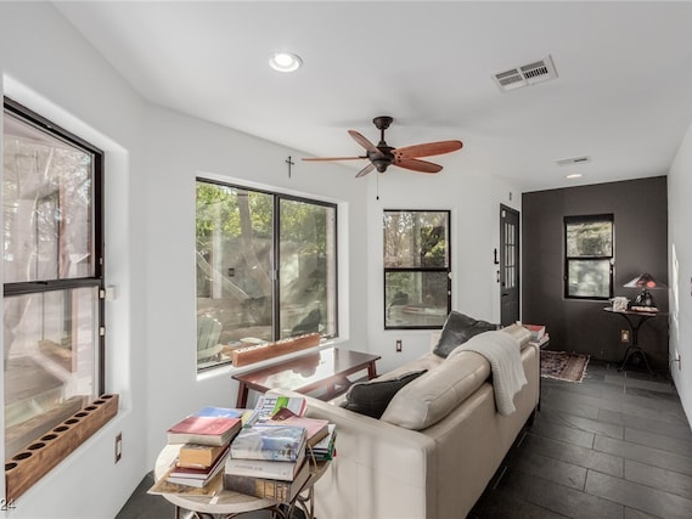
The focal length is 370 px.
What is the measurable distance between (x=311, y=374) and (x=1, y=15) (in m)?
2.59

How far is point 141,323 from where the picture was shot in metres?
2.36

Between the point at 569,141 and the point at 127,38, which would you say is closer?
the point at 127,38

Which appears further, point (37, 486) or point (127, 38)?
point (127, 38)

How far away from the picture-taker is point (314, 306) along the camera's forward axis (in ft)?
13.4

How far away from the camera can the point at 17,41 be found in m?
1.34

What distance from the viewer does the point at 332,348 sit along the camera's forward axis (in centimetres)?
386

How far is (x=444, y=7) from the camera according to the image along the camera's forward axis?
1558 mm

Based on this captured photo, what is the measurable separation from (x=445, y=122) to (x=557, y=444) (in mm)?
2587

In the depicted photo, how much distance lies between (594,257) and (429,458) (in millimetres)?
4976

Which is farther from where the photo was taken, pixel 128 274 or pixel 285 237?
pixel 285 237

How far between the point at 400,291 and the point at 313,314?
1.22m

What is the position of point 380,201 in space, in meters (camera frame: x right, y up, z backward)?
(0.42, 0.73, -4.57)

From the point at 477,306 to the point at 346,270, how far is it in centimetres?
174

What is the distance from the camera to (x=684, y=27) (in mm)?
1711

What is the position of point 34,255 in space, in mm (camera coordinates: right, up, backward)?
(-1408, 17, -1617)

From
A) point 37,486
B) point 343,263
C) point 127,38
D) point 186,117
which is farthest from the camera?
point 343,263

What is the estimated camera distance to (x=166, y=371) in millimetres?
2532

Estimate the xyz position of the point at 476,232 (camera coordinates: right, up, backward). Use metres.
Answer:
(1.62, 0.33, -4.62)

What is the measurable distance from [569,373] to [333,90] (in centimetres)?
427

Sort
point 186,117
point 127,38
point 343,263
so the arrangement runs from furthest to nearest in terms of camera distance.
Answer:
point 343,263, point 186,117, point 127,38

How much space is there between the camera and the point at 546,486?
2.29m

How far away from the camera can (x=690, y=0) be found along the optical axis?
1.53 meters
